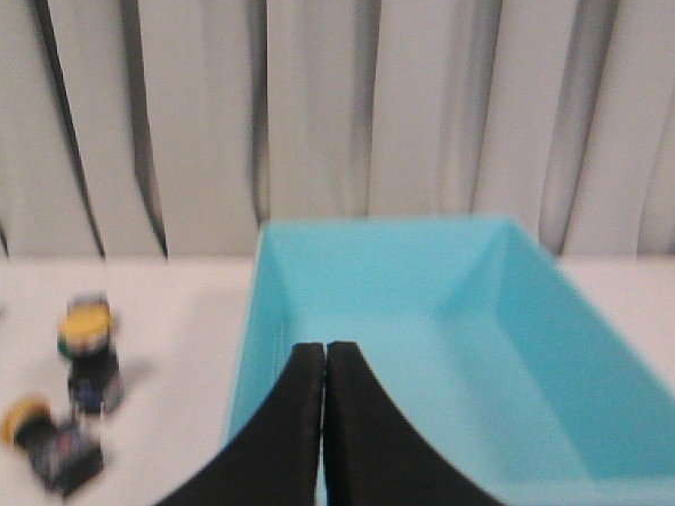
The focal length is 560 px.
the yellow buttons at (85, 324) depth (from camera)	43.5 cm
depth offset the spot at (158, 312) relative to the box at (252, 335)	20.0 cm
camera proximity the spot at (200, 74) vs the spot at (175, 262)	the spot at (200, 74)
the box at (252, 335) → the yellow buttons at (85, 324) length	14.4 cm
viewer distance to the spot at (233, 284)	64.2 cm
camera-to-spot at (531, 146) distance	61.1 cm
distance to the spot at (504, 302) minus distance to the spot at (584, 335)	13.9 cm
3D dist the spot at (158, 312) to the spot at (531, 146)	43.5 cm
